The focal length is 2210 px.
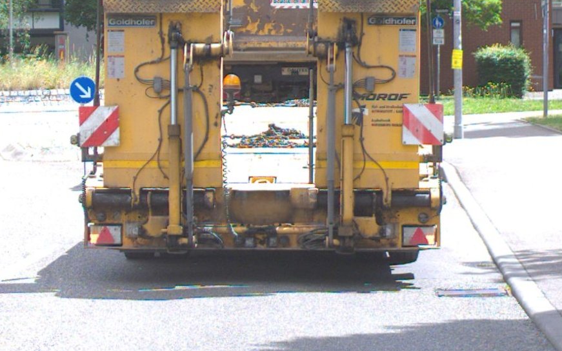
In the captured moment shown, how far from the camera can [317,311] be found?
1434cm

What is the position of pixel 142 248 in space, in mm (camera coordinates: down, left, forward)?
(504, 973, 15487)

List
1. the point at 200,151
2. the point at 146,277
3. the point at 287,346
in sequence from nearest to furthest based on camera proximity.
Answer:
the point at 287,346 → the point at 200,151 → the point at 146,277

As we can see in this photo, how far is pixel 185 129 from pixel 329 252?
4.43 ft

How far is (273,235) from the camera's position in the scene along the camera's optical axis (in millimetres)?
15394

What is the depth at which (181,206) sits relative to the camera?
15127 mm

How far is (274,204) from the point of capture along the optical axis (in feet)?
50.6

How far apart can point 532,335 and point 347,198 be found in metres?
2.46

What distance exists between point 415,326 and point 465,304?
1202mm

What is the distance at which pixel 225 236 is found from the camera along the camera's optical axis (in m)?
15.3

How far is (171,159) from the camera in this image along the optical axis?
15.2 m

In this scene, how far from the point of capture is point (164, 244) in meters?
15.5

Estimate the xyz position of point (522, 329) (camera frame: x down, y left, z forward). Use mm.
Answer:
(925, -1463, 13499)

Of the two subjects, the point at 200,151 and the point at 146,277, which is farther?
the point at 146,277

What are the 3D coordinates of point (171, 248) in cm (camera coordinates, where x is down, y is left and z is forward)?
(50, 76, 1543)

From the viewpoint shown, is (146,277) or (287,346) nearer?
(287,346)

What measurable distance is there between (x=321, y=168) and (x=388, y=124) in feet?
3.40

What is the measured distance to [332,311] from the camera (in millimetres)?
14346

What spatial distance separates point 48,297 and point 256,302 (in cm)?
140

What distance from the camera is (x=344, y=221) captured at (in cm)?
1535

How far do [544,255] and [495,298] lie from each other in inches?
108

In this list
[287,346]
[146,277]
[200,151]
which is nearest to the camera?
[287,346]

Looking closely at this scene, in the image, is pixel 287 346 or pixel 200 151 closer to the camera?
pixel 287 346
